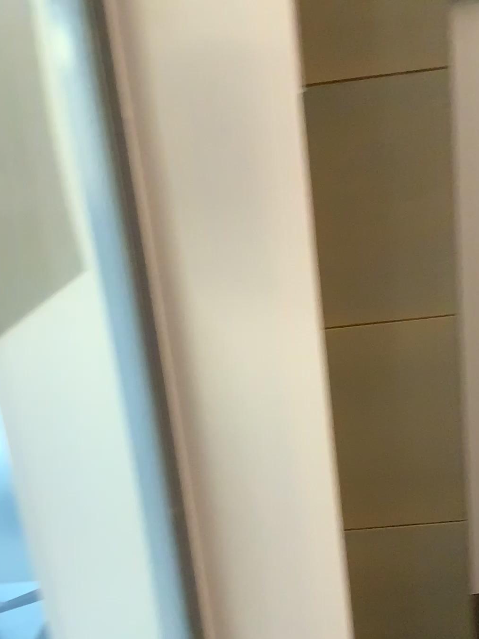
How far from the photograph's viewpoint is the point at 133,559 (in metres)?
0.80

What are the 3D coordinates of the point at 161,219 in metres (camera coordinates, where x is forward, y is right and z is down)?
(1.18, -0.12, -0.16)

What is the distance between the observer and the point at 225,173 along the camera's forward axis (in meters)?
1.16

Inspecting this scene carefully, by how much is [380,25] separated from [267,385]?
76 centimetres

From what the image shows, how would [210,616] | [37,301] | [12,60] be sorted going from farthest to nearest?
1. [210,616]
2. [12,60]
3. [37,301]

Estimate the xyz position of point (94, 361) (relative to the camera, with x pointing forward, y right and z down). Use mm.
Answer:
(878, -168, 49)

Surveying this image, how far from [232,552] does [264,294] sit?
1.58 ft

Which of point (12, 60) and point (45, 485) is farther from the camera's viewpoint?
point (12, 60)

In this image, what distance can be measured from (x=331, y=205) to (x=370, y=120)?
19cm

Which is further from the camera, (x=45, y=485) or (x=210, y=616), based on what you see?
(x=210, y=616)

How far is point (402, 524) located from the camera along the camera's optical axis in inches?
69.5

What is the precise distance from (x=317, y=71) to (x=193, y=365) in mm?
611

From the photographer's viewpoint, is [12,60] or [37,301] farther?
[12,60]

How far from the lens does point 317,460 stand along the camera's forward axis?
4.32 feet

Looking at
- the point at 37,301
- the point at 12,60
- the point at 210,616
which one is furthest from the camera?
the point at 210,616

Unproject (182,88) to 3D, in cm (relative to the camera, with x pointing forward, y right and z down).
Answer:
(113, -8, -34)

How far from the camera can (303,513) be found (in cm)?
133

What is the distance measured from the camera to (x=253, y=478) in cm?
130

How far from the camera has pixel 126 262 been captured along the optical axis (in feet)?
3.89

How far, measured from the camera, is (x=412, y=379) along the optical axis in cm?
168

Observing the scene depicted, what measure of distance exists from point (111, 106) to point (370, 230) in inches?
26.2

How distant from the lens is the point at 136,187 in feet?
3.86

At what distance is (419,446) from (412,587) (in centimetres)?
38
